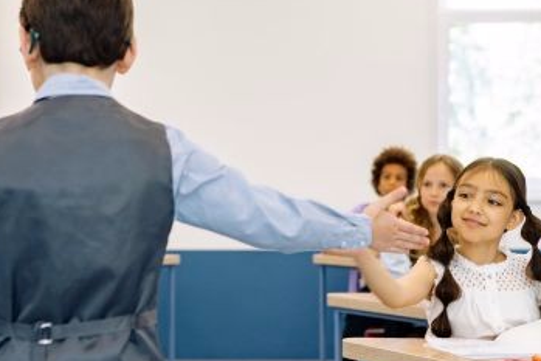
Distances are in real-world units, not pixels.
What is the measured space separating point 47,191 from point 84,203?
0.17 ft

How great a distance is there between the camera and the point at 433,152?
5033mm

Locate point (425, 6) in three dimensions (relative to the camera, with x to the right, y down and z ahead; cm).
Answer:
(96, -107, 505)

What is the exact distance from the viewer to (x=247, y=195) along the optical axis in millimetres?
1201

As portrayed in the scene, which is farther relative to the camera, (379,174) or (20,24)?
(379,174)

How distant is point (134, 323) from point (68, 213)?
179 millimetres

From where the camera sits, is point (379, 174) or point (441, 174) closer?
point (441, 174)

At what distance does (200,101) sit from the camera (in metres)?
5.11

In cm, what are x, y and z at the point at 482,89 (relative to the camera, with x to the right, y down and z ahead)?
(136, -58, 521)

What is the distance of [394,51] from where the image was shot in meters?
5.05

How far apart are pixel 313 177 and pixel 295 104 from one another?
1.54 feet

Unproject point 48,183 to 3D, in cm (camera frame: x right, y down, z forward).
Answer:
(-29, 0, 108)

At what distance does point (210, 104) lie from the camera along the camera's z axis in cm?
511

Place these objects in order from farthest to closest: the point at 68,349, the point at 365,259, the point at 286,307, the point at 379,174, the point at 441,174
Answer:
the point at 286,307 > the point at 379,174 > the point at 441,174 > the point at 365,259 > the point at 68,349

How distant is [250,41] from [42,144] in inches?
161

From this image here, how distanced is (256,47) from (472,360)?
3829mm

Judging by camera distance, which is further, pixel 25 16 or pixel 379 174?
pixel 379 174

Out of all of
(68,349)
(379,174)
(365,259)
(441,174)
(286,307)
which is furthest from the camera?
(286,307)

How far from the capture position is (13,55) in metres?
5.18

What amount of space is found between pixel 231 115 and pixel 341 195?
0.85 metres

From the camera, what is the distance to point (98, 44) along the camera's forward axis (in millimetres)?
1172

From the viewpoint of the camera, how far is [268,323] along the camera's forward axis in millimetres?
5031

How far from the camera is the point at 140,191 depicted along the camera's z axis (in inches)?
43.8
